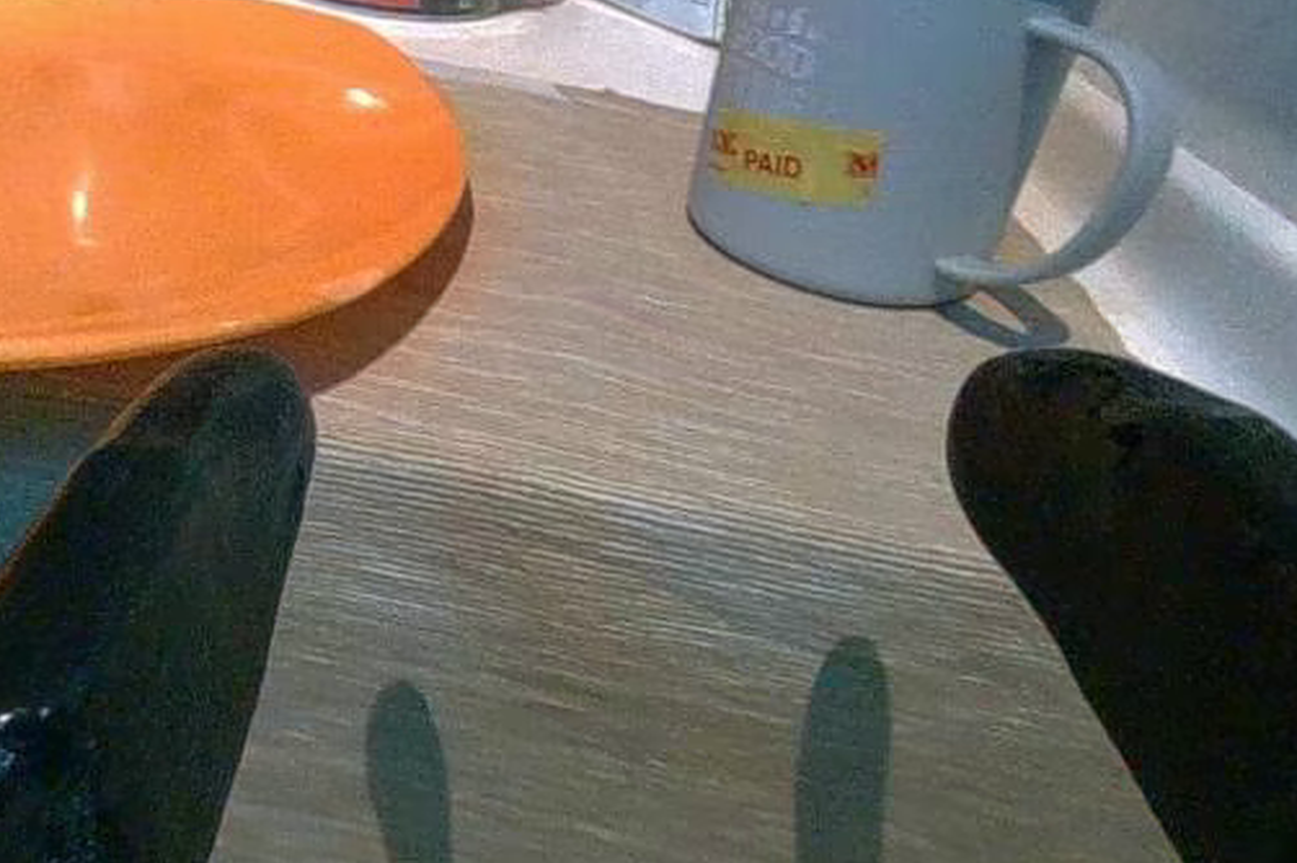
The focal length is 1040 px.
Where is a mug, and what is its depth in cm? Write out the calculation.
Pixel: (905, 40)
Opposite edges: (716, 70), (1170, 161)
Size in pixels = √((1170 − 716)² + (161 − 70)²) = 463 px
Real size ≈ 9.8 cm
Depth = focal length × real size ÷ size in pixels = 1040 × 9.8 ÷ 463 = 22.0 cm
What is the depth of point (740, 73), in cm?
24.0
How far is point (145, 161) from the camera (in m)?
0.24
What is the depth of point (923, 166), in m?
0.23
